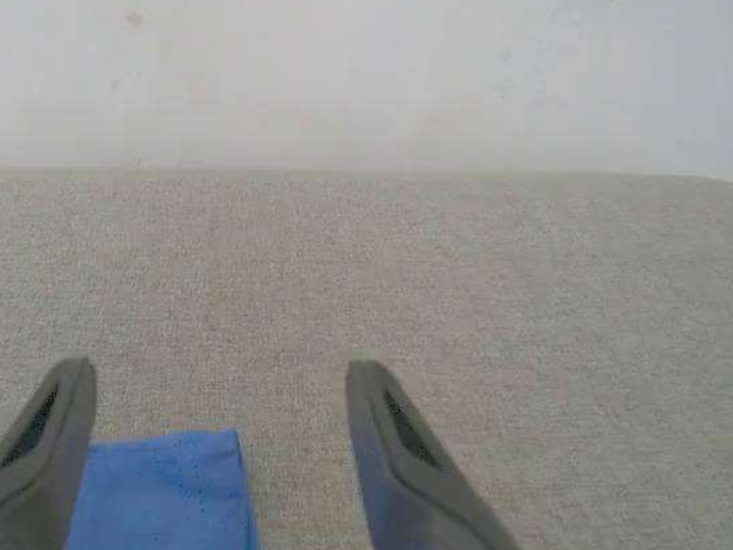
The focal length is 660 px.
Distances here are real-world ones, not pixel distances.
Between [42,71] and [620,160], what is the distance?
47.0 centimetres

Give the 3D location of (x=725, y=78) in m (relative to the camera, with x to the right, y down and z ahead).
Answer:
(0.267, -0.149, 0.564)

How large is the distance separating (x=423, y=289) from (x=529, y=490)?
0.105m

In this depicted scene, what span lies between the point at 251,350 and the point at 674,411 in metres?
0.161

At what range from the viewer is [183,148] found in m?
0.520

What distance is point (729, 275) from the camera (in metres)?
0.370

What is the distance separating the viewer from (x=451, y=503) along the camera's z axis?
0.078 m

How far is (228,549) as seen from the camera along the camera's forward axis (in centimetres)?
18.6

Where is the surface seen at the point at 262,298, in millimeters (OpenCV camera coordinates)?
(-44, 10, 281)

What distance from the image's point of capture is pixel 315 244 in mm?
324

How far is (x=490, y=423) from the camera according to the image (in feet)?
0.814

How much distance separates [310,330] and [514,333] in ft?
0.284

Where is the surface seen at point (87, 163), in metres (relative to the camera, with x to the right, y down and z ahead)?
(-0.226, -0.093, 0.510)

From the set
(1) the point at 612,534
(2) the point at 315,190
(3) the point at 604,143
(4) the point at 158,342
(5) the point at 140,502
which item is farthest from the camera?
(3) the point at 604,143

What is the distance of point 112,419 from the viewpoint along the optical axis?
21.4 cm

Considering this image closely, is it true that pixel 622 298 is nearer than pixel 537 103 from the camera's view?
Yes

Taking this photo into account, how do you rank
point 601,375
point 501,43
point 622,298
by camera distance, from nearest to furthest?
1. point 601,375
2. point 622,298
3. point 501,43

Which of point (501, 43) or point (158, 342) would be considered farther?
point (501, 43)

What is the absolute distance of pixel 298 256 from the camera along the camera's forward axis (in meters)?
0.313

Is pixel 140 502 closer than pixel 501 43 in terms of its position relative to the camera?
Yes

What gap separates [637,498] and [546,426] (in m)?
0.035

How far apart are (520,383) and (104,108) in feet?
1.233

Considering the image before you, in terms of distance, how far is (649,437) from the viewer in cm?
26.1
